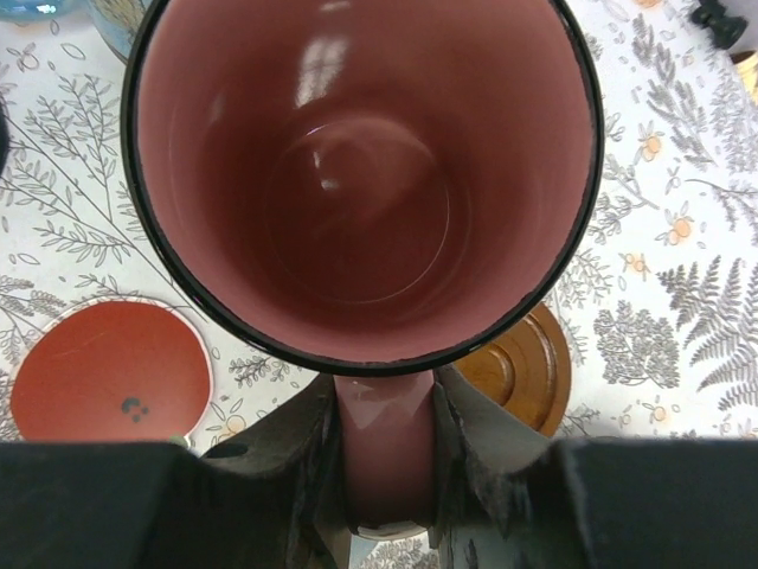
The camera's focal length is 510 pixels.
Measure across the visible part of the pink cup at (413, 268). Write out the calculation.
Physical size ≈ 6.7 cm
Edges: (168, 268), (561, 268)
Size in the image = 561 - 168 = 393 px
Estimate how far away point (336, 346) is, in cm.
9.6
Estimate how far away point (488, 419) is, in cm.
8.8
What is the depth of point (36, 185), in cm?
23.3
